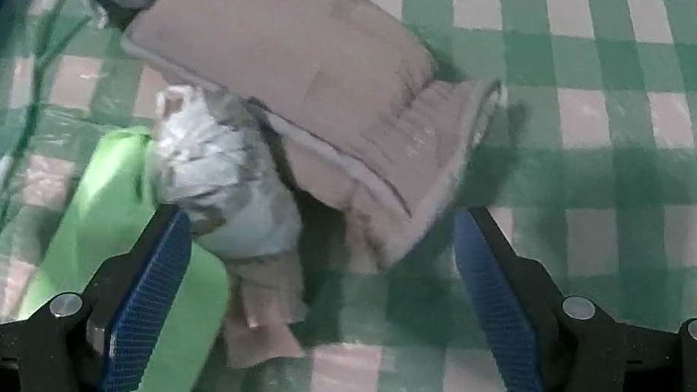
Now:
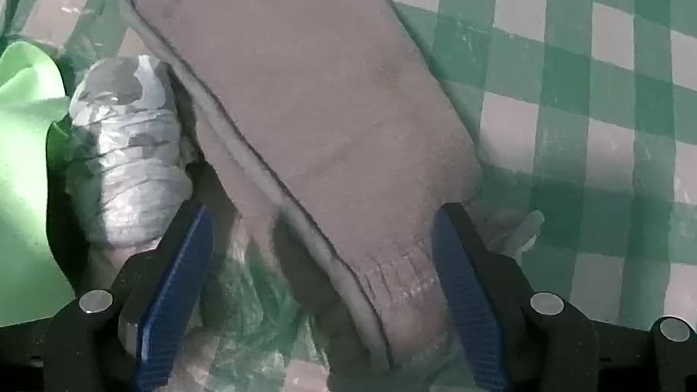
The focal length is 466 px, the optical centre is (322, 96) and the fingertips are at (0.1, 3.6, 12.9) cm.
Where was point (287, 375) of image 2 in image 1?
[316, 355]
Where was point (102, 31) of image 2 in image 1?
[119, 89]
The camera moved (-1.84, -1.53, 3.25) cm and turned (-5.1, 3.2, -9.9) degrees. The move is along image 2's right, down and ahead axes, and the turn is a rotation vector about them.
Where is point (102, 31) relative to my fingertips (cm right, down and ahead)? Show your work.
Match in image 1: (119, 89)
Lens distortion: too large to triangulate
Depth ≈ 21.5 cm
Right of the camera ≈ -11.1 cm
Down from the camera ≈ -3.3 cm
Offset = (right, down, depth) − fingertips = (-11.1, -3.3, 21.5) − (0.1, 3.6, 12.9) = (-11.2, -6.9, 8.6) cm
Between the fingers? no
